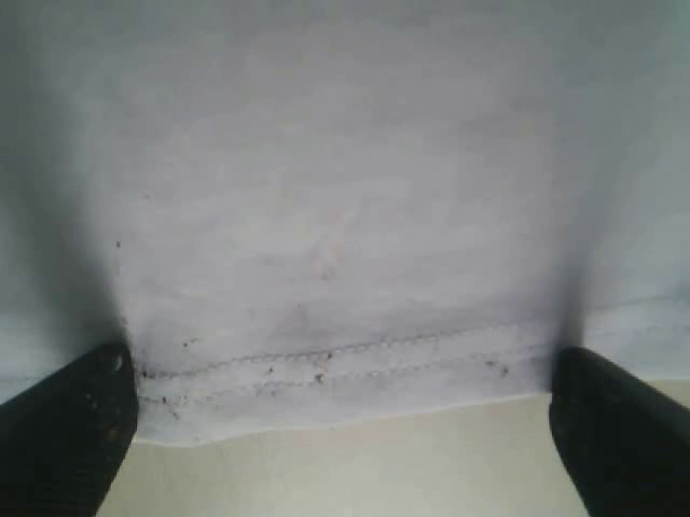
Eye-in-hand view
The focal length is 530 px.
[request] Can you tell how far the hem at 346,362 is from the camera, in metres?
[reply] 0.120 metres
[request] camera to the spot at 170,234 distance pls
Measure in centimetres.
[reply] 10.2 centimetres
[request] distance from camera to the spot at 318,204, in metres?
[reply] 0.102 metres
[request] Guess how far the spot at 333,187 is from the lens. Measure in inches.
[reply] 4.0 inches
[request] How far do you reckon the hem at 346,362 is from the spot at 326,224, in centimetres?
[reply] 3.5 centimetres
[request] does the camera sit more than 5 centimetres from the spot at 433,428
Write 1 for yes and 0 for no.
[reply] 1
